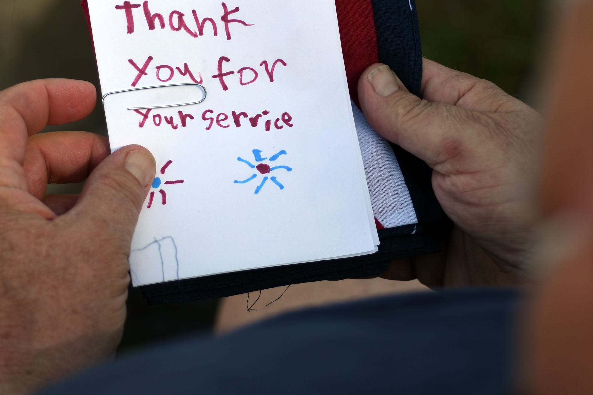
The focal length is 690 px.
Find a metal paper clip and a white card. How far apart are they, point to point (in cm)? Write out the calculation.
Metal paper clip: at (161, 87), depth ≈ 30.7 cm
White card: at (214, 146), depth ≈ 30.8 cm
Gap in the image plane ≈ 3.5 cm
Depth gap = 30.8 - 30.7 = 0.1 cm
Straight-line distance = sqrt(gap in the image plane^2 + depth gap^2) = sqrt(3.5^2 + 0.1^2) = 3.5 cm
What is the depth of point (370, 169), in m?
0.32
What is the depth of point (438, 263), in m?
0.39
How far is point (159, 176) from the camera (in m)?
0.31
